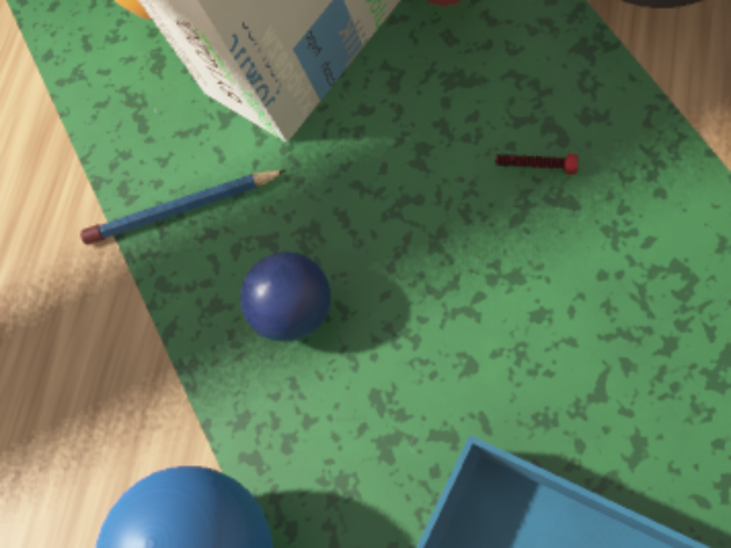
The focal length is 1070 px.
1. From the camera, how far is the bolt at pixel (539, 161), in centimetres? Just the number.
47.2
2. In terms of distance to the camera, which is greater: the point at (177, 5) or the pencil at pixel (177, 206)?
pencil at pixel (177, 206)
3. Quick one: depth of the point at (202, 7), in centimetres? Just the number.
41.0
4. For this image, is the point at (171, 216) less than 20 cm away from the camera? Reply YES or NO.
NO
